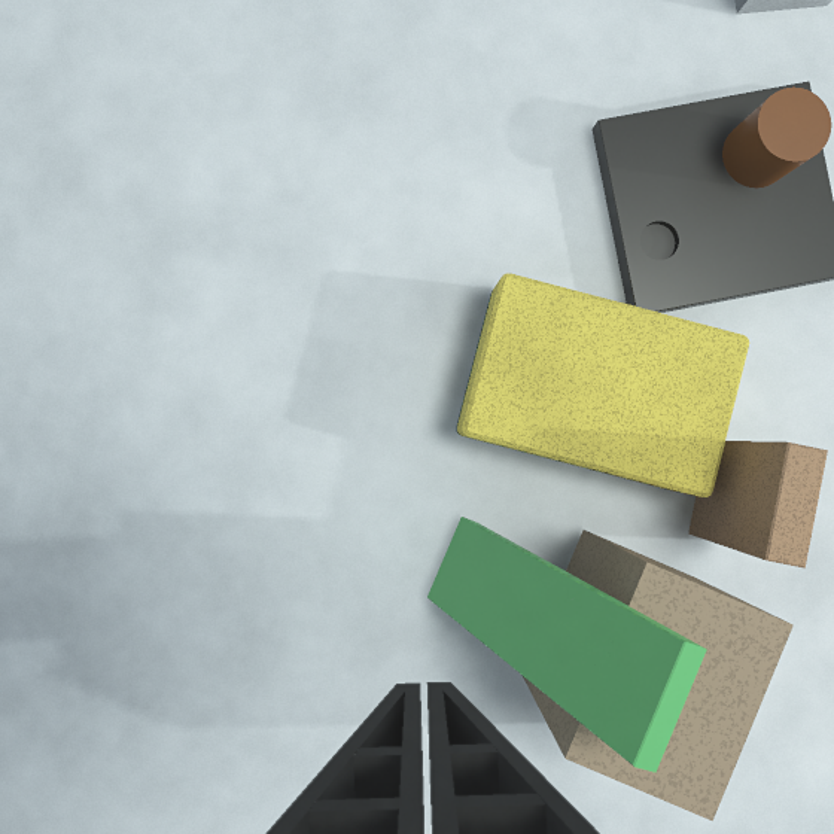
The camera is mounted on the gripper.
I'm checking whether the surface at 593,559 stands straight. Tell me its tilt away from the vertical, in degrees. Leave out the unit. 0
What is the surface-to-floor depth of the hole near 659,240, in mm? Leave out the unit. 6
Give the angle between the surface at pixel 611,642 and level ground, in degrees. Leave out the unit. 65
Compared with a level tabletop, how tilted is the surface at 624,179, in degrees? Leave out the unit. 0
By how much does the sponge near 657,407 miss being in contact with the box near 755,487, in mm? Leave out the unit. 6
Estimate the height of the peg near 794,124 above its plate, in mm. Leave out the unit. 39
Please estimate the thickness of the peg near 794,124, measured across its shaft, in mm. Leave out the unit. 32
